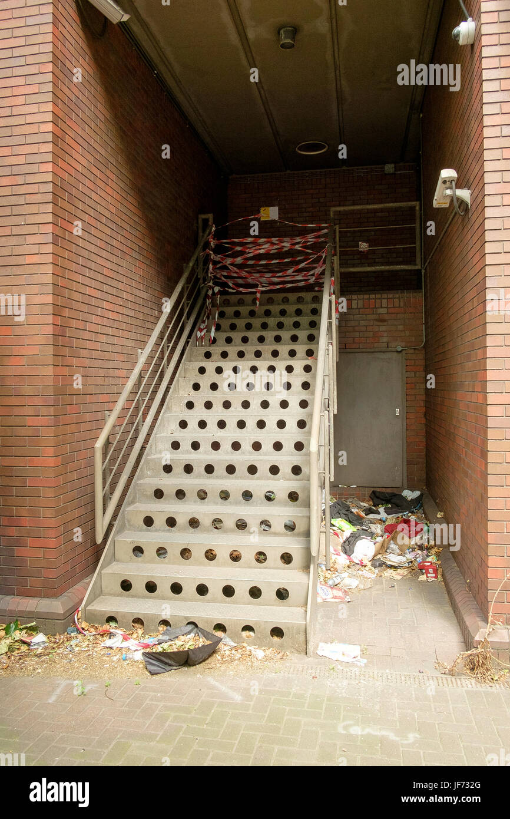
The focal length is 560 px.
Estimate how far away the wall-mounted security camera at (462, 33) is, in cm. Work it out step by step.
Endpoints: (469, 18), (469, 45)
Real span ≈ 18.7 cm
Span in the image = 45 - 18 = 27 px
Depth = focal length * real span / span in the image = 560 * 18.7 / 27 = 387.9 cm
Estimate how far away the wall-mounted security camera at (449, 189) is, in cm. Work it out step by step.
Endpoints: (455, 170), (455, 211)
Real span ≈ 31.5 cm
Span in the image = 211 - 170 = 41 px
Depth = focal length * real span / span in the image = 560 * 31.5 / 41 = 430.2 cm
